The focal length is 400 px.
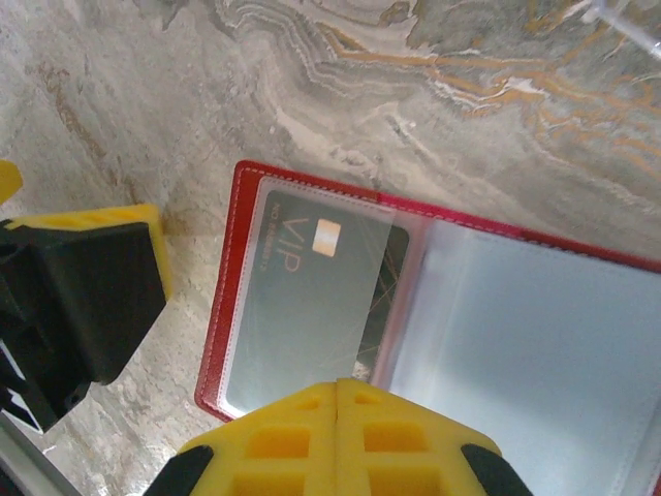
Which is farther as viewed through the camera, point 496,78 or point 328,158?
point 328,158

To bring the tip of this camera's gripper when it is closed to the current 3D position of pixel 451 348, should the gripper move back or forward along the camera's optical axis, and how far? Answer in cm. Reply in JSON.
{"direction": "forward", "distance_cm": 3.2}

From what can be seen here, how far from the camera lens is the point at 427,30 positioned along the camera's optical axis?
0.12 meters

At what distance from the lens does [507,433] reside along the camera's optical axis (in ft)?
0.39

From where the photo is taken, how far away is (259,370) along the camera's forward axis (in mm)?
161

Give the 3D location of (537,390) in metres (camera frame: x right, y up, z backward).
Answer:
(0.059, -0.041, -0.115)

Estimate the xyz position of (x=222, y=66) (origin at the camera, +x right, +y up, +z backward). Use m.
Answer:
(-0.043, 0.072, -0.158)

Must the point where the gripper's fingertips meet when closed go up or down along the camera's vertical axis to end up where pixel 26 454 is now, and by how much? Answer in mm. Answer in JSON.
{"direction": "down", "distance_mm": 95}

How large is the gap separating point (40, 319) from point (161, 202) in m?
0.08

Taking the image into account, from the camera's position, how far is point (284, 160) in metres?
0.15

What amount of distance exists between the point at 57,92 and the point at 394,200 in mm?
194

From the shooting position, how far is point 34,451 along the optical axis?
248 millimetres

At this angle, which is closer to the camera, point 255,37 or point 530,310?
point 530,310

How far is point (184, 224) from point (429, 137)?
10.9 centimetres

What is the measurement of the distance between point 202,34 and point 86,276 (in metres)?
0.10

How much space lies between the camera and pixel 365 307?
0.14 metres

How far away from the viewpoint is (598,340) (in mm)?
107

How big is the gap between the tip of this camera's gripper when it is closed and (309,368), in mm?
58

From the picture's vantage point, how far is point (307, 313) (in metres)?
0.15

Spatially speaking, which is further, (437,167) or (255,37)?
(255,37)

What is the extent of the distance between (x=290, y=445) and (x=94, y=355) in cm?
9.3

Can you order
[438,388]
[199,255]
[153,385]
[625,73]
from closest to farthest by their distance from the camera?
[625,73] < [438,388] < [199,255] < [153,385]

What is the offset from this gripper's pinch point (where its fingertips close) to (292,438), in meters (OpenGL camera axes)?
(-0.008, 0.001, 0.021)

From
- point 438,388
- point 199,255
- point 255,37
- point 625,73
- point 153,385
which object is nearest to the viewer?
point 625,73

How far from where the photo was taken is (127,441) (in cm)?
20.5

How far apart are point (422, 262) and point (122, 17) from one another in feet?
0.57

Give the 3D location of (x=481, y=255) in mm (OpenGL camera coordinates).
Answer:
(44, -2, -119)
